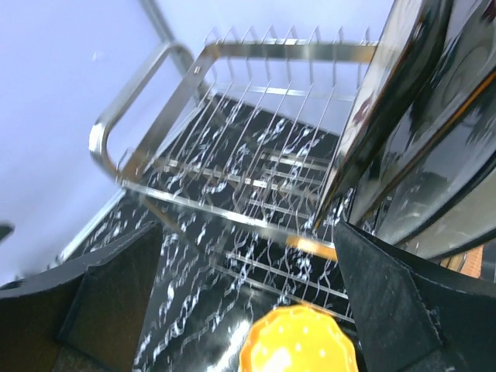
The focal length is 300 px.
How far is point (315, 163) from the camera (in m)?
0.725
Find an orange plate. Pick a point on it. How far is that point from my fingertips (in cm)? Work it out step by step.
Where the fingertips would meet: pixel (247, 228), depth ≈ 14.9 cm
Orange plate: pixel (297, 339), depth ≈ 52.0 cm
Ahead = object depth − fingertip depth = 52.0 − 14.9 = 37.1 cm
Right of the fingertips ≈ 8.1 cm
Down from the fingertips ≈ 23.9 cm
Distance = √(ahead² + right² + down²) = √(37.1² + 8.1² + 23.9²) = 44.9 cm
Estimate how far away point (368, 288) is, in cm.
10.6
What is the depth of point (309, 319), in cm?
52.7
